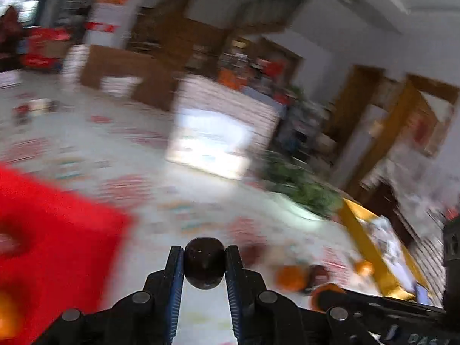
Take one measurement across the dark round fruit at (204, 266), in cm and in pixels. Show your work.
Real span: about 2.8 cm
Opposite edges: (204, 237), (204, 289)
Span in pixels = 289 - 237 = 52 px
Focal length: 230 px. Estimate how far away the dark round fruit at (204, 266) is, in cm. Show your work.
Depth = focal length * real span / span in pixels = 230 * 2.8 / 52 = 12.4 cm
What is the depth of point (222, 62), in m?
2.570
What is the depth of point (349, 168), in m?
2.670
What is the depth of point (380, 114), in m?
2.207
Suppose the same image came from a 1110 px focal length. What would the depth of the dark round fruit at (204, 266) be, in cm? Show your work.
Depth = focal length * real span / span in pixels = 1110 * 2.8 / 52 = 59.8 cm
